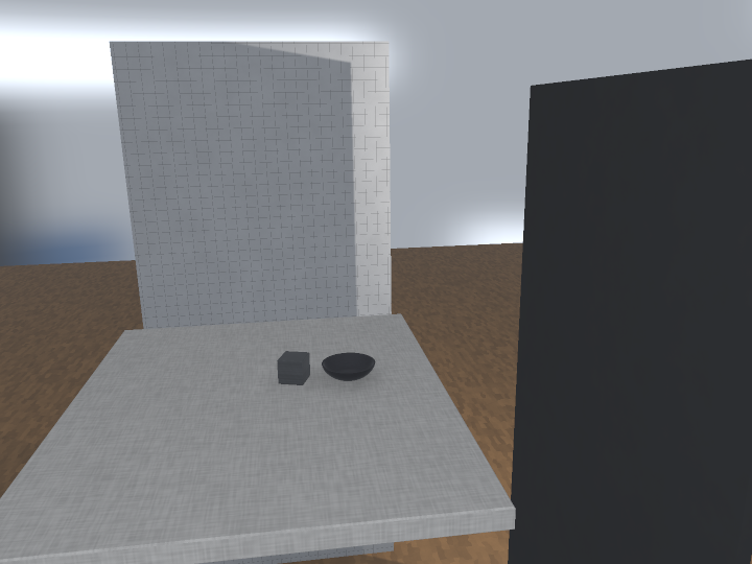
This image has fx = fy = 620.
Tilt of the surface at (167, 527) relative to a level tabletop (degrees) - 0°
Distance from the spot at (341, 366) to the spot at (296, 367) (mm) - 94 mm
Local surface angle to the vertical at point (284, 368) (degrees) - 0°
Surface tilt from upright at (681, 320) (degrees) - 0°
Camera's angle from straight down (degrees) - 75°
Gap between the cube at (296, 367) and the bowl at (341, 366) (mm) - 20 mm
